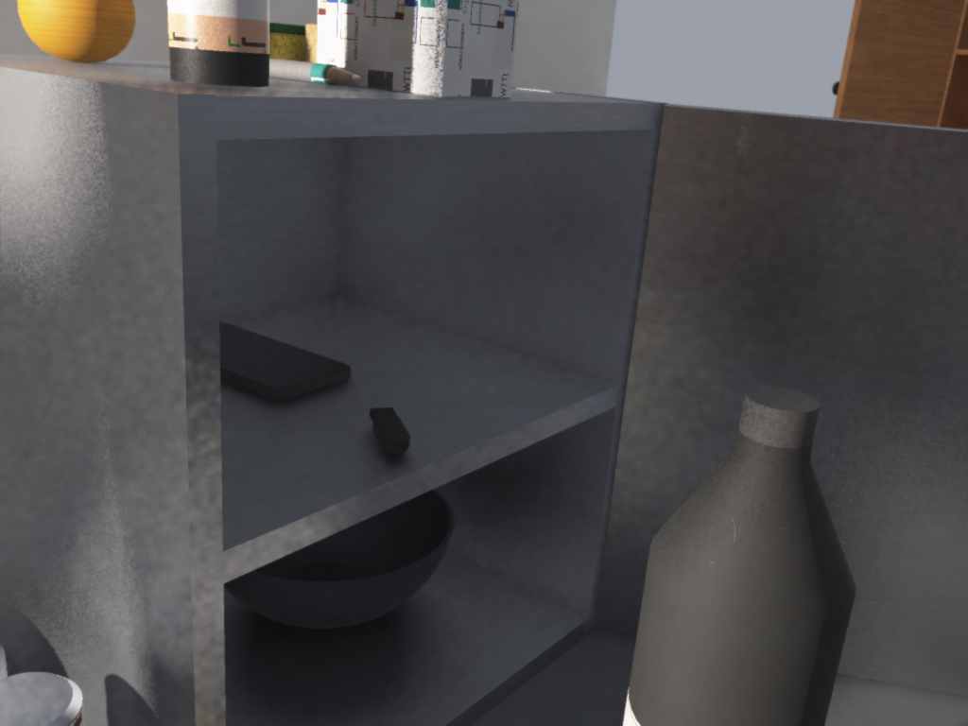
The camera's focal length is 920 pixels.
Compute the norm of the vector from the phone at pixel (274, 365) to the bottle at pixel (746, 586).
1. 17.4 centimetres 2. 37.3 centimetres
2
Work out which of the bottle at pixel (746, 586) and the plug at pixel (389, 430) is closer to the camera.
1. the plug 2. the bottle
2
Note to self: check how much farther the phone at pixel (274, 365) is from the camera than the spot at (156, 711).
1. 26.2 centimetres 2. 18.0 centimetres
2
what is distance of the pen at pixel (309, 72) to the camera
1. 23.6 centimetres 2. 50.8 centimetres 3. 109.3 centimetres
2
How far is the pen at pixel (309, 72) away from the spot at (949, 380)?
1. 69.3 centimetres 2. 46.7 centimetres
2
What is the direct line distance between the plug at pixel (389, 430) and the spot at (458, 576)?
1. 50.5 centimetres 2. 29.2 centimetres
2
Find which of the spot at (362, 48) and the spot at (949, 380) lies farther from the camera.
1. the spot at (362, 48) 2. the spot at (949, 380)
2
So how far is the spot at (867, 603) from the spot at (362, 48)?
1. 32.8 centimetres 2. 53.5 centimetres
2
